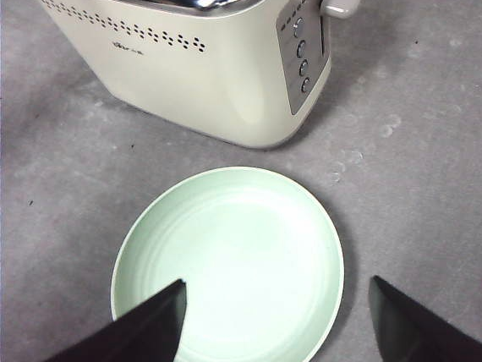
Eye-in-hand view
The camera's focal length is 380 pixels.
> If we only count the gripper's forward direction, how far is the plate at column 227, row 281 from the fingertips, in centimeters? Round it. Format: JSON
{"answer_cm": 19}
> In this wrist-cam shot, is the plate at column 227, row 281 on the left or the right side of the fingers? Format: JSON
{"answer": "left"}
